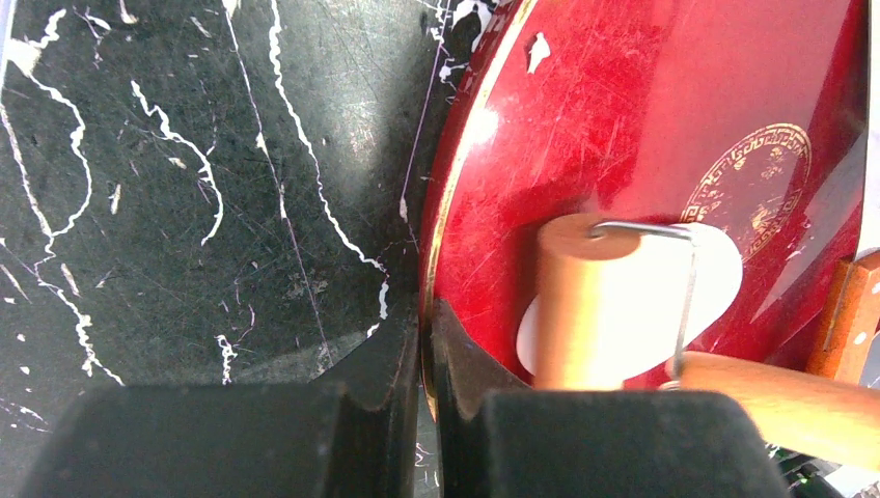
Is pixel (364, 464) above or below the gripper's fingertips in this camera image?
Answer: below
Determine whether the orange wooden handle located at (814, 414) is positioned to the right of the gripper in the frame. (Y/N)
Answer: Y
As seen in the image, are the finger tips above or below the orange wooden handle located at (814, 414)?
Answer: above
